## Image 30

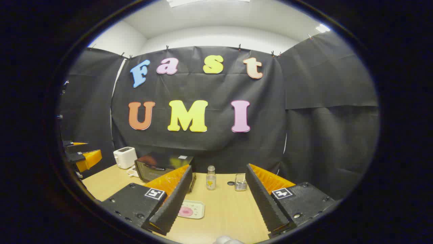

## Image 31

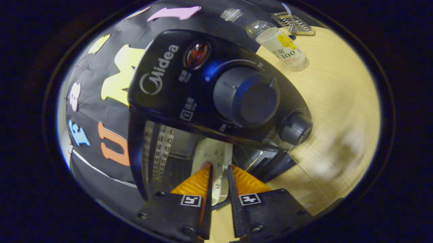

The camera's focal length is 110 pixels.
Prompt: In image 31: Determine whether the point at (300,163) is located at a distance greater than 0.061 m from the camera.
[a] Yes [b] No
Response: a

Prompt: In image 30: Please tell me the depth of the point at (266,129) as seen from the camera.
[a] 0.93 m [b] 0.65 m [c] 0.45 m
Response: a

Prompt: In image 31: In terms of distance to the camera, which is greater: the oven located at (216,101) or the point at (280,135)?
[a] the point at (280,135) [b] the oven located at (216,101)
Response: a

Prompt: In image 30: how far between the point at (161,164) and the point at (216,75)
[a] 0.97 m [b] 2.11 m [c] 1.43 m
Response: a

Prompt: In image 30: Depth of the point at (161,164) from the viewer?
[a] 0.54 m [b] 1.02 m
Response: a

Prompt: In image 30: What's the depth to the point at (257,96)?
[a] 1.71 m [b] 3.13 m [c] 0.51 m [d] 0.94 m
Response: d

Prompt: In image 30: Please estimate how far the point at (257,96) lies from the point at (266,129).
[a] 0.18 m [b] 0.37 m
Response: b

